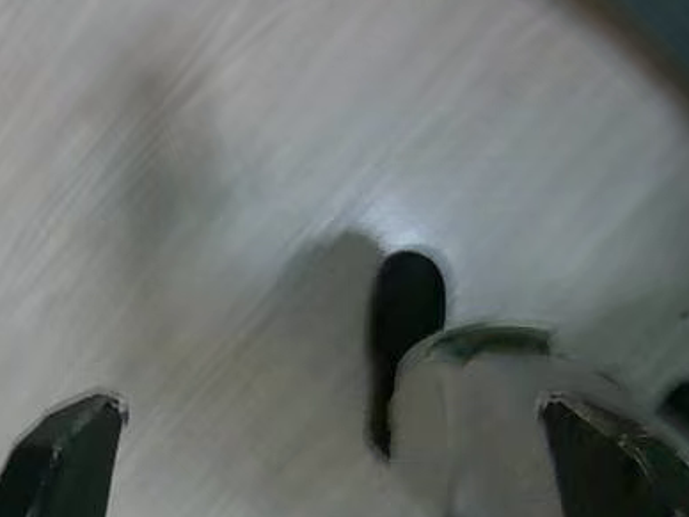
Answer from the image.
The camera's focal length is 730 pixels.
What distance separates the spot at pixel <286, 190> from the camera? approximately 61.8 centimeters
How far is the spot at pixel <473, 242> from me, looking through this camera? approximately 60.7 centimeters
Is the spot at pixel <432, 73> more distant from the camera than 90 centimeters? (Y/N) N
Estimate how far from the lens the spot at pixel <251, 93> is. approximately 60.9 centimeters
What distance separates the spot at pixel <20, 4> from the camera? approximately 60.4 centimeters
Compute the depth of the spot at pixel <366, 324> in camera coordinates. approximately 63.4 centimeters
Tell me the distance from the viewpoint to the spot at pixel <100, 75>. approximately 60.7 centimeters
